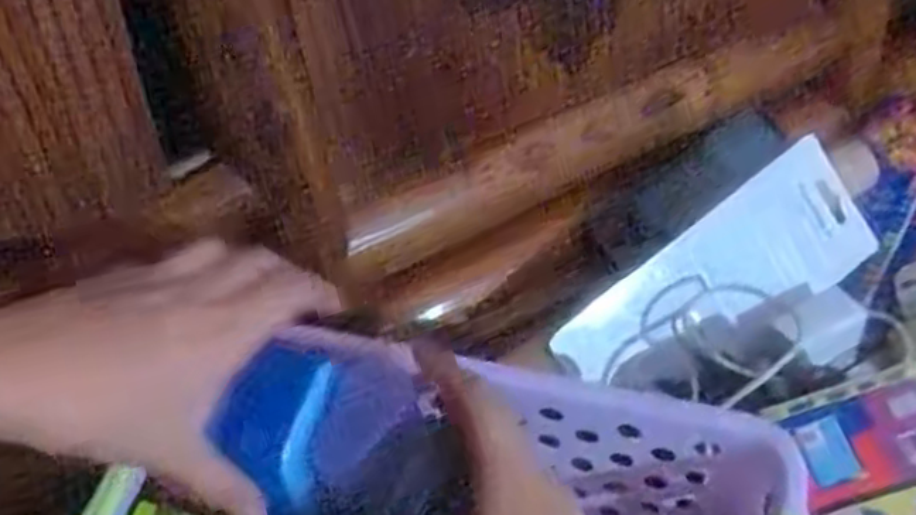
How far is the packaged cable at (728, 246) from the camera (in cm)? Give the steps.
Opposite edges: (579, 374), (838, 171)
True span ≈ 19.2 cm
Apparent span = √((838 − 579)² + (374 − 171)²) = 329 px
Focal length ≈ 930 px
Distance from the camera = focal length × true span / apparent span = 930 × 19.2 / 329 = 54.3 cm
